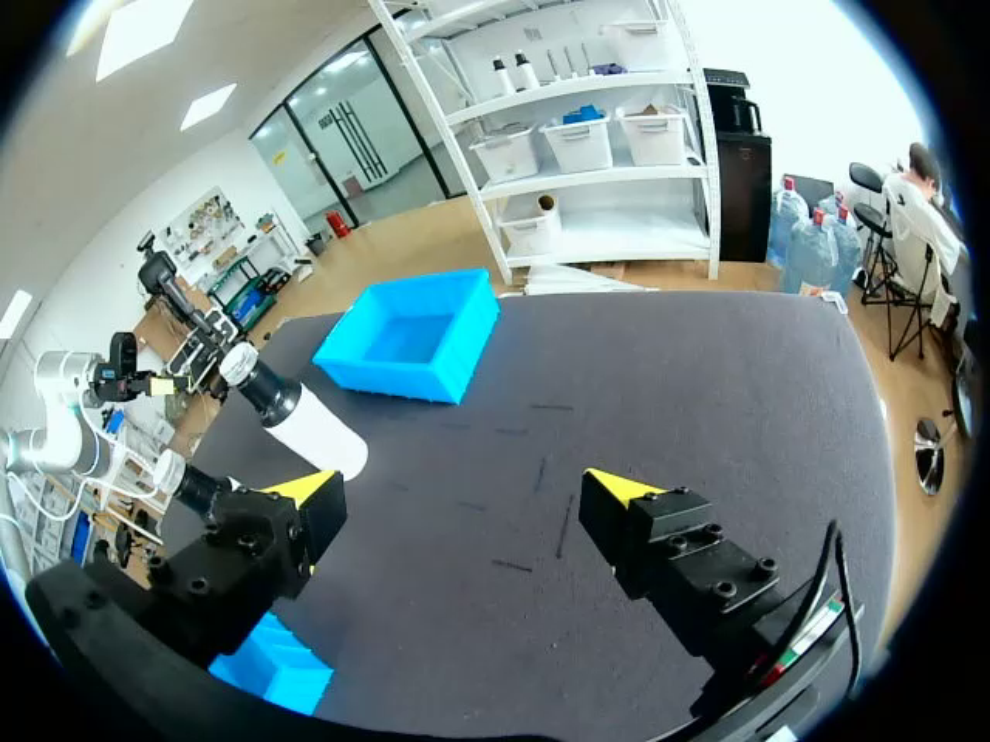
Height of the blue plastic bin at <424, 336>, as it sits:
2.9 inches
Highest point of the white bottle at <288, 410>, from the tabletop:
7.7 inches
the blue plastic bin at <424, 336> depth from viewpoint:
19.0 inches
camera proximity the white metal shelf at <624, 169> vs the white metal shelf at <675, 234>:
the white metal shelf at <624, 169>
